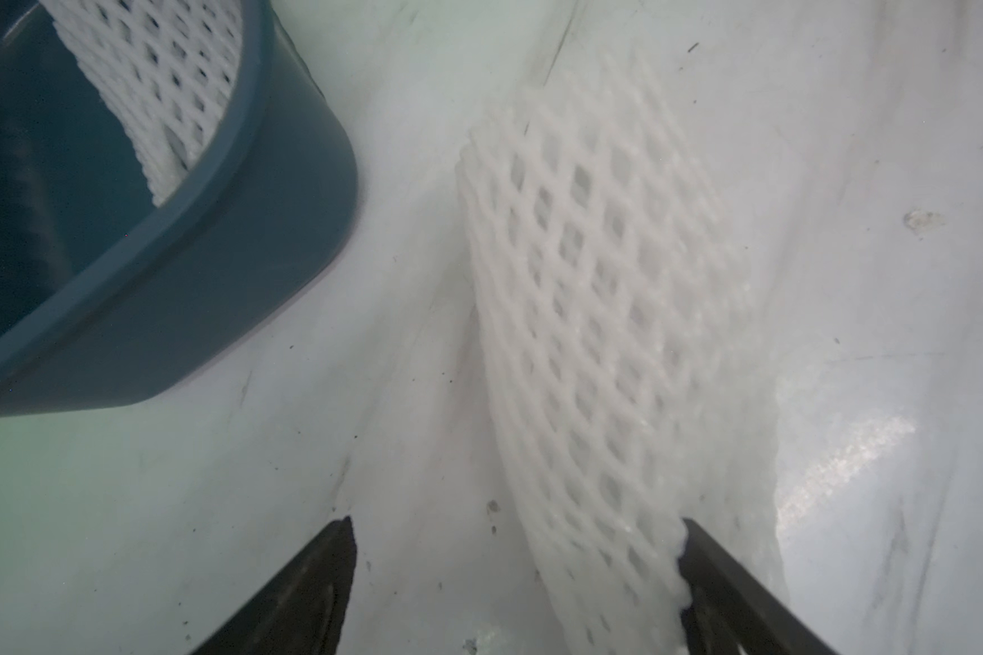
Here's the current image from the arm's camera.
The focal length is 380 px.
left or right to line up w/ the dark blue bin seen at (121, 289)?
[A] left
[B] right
A

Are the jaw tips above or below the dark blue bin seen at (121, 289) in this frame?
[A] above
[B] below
B

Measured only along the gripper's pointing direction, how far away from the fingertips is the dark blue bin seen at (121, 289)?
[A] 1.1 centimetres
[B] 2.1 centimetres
B

